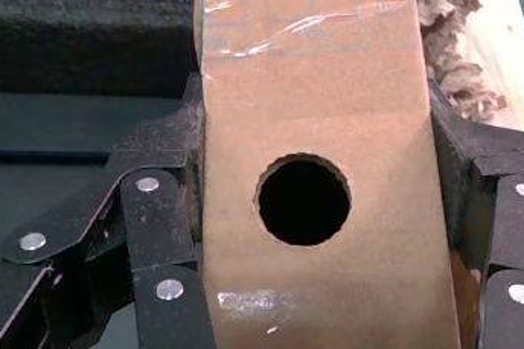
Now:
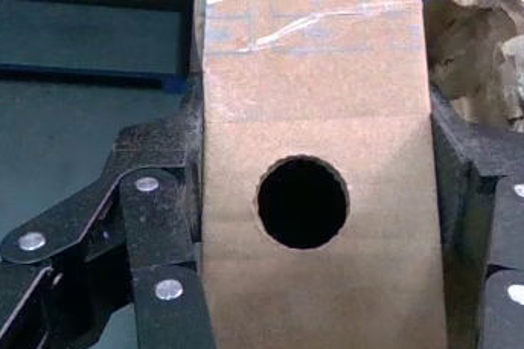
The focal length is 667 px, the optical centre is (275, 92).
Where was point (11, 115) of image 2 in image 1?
[51, 195]
